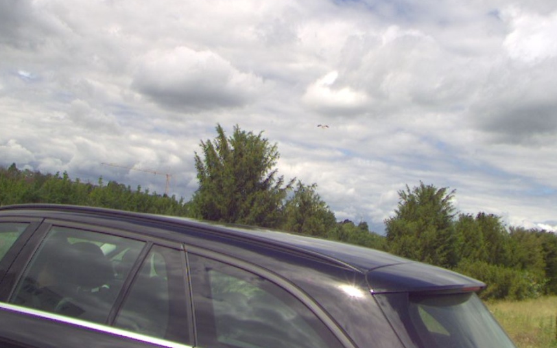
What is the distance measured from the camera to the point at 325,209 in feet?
74.9

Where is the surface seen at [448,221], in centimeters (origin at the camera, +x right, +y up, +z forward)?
(862, -238, 3312)

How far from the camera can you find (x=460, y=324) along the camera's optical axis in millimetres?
2311

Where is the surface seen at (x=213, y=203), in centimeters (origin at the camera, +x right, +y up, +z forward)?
(-191, -82, 1837)

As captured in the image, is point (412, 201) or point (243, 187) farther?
point (412, 201)

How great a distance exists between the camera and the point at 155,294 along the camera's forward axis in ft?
11.6

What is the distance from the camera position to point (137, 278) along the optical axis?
357 centimetres

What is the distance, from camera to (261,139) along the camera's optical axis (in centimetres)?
2010

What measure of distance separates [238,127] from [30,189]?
5813cm

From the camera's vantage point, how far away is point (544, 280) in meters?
48.2

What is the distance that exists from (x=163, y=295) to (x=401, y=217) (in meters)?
28.9

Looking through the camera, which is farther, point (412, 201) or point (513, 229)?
point (513, 229)

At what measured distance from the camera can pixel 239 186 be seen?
19.0 meters

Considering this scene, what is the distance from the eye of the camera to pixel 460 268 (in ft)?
108

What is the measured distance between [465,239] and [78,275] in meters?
37.5

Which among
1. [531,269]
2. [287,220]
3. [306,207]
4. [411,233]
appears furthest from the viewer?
[531,269]

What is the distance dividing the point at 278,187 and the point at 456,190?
1667 centimetres

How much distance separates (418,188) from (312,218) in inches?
492

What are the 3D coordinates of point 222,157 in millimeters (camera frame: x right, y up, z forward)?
(-1658, 451, 18911)

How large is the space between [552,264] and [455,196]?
98.6 feet

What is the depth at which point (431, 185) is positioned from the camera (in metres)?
33.2

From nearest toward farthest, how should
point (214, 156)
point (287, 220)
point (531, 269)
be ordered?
1. point (214, 156)
2. point (287, 220)
3. point (531, 269)

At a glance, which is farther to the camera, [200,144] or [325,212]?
[325,212]
